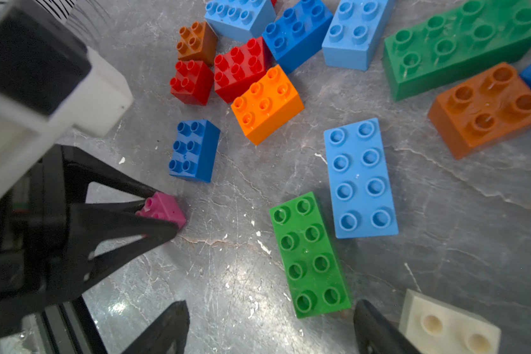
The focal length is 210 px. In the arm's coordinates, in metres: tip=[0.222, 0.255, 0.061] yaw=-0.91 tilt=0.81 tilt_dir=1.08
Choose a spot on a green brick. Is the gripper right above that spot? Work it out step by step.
Green brick: at (309, 256)
Where the gripper would land: (292, 298)
Error right in the picture ≈ 0.010 m
Error up in the picture ≈ 0.021 m
Picture right, in the arm's axes = (cos(yaw), sin(yaw)) = (cos(-0.91), sin(-0.91)) = (0.614, -0.790)
Picture up, in the arm's axes = (-sin(yaw), cos(yaw)) = (0.790, 0.614)
Move = error right × picture right + error up × picture up = 0.010 × (0.614, -0.790) + 0.021 × (0.790, 0.614) = (0.023, 0.005) m
Target = tip + move = (0.222, 0.255) + (0.023, 0.005) = (0.245, 0.260) m
Distance to move = √(0.023² + 0.005²) = 0.024 m
Lined up (within 0.02 m)? 0.024 ≥ 0.02, so no
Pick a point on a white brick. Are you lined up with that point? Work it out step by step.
White brick: at (449, 332)
Where the gripper would land: (292, 298)
Error right in the picture ≈ 0.071 m
Error up in the picture ≈ -0.007 m
Picture right, in the arm's axes = (cos(yaw), sin(yaw)) = (cos(-0.91), sin(-0.91)) = (0.614, -0.790)
Picture up, in the arm's axes = (-sin(yaw), cos(yaw)) = (0.790, 0.614)
Move = error right × picture right + error up × picture up = 0.071 × (0.614, -0.790) + (-0.007) × (0.790, 0.614) = (0.038, -0.060) m
Target = tip + move = (0.222, 0.255) + (0.038, -0.060) = (0.260, 0.195) m
Distance to move = √(0.038² + (-0.060)²) = 0.071 m
Lined up (within 0.02 m)? 0.071 ≥ 0.02, so no
